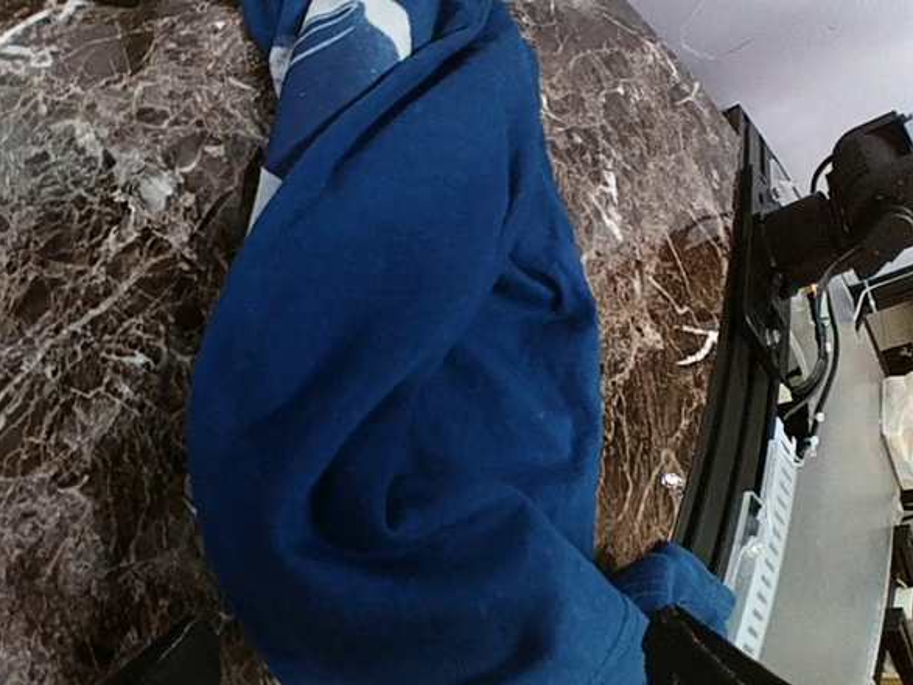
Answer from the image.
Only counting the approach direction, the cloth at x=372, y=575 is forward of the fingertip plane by 20 millimeters.
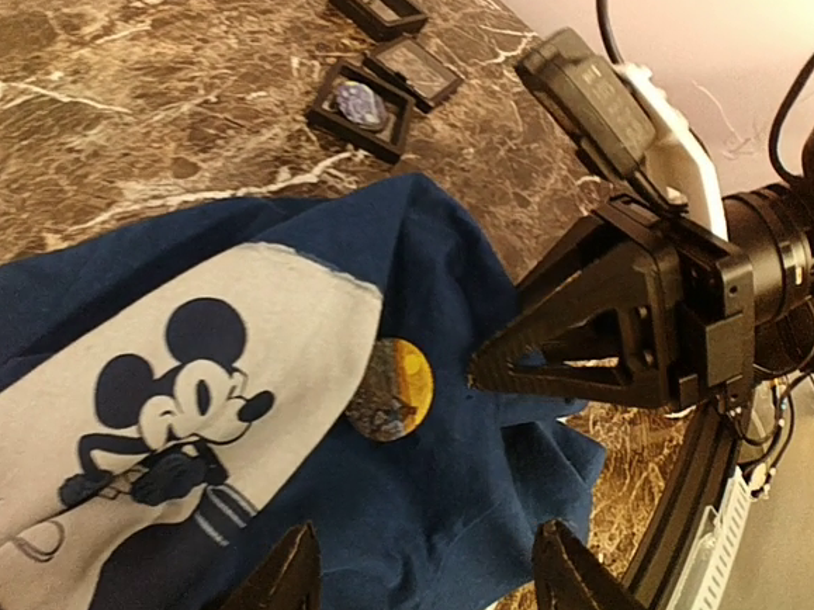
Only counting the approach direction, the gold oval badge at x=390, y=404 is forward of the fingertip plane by 94 millimeters.
